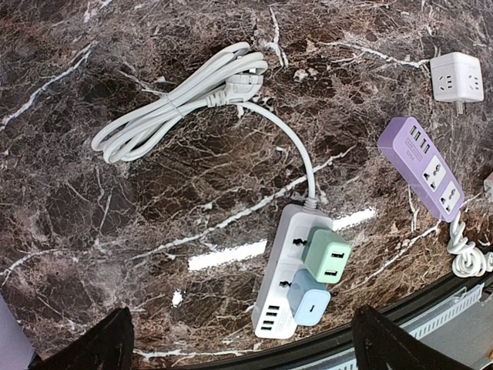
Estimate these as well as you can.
1. From the wrist camera's view, if the gripper slides left, is it moving away from or toward the plug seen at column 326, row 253?
away from
2. In standard image pixel coordinates, would the check x(the white power strip seen at column 273, row 320) < x(the purple power strip seen at column 404, row 142) pass?
yes
3. If I tell a helper to swap the plug with the purple power strip seen at column 404, row 142, in which direction would they carry the plug across the image, left or right?
right
4. If the robot collected items in top-down order as shown in the photo, which of the purple power strip seen at column 404, row 142 or the white power strip seen at column 273, row 320 would be collected later?
the white power strip
5. If y increases upward from the bottom of the image, is the y of the plug minus the y of the purple power strip seen at column 404, row 142 negative or positive?
negative
